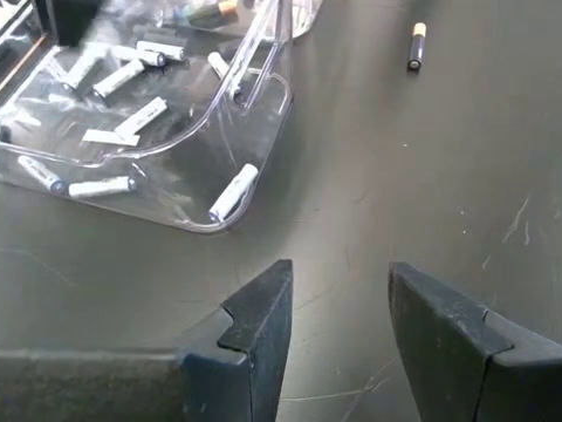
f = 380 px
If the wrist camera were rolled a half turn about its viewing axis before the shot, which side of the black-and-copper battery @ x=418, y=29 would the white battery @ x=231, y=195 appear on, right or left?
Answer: right
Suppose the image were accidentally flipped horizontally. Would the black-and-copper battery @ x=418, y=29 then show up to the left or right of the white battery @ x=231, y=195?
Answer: left
